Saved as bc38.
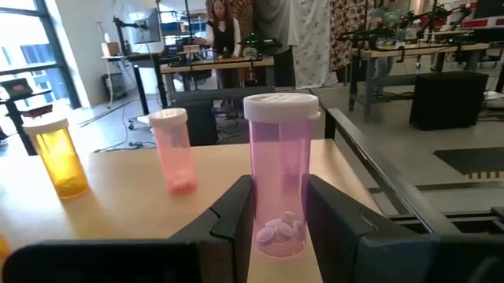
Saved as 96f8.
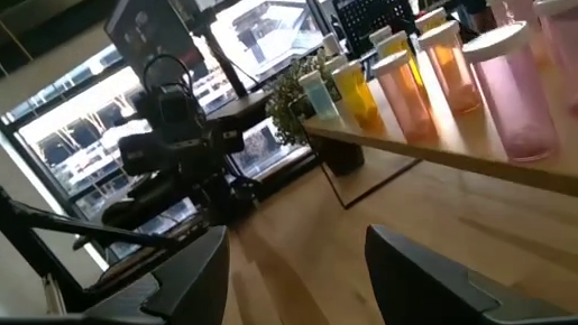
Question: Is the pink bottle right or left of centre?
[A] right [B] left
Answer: [A] right

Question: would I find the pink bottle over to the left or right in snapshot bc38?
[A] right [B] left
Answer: [B] left

